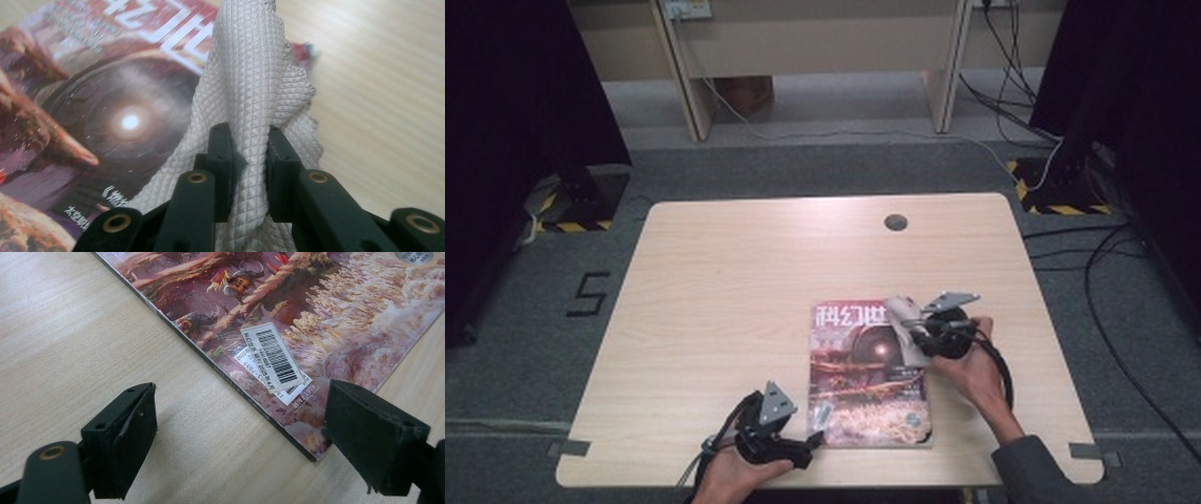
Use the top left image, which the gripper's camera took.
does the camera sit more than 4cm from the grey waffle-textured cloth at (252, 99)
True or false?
True
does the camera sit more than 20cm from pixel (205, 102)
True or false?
False
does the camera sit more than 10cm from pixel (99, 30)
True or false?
True
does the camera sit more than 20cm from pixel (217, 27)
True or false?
False
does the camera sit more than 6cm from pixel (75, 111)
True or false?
True
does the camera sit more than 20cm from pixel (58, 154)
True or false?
False
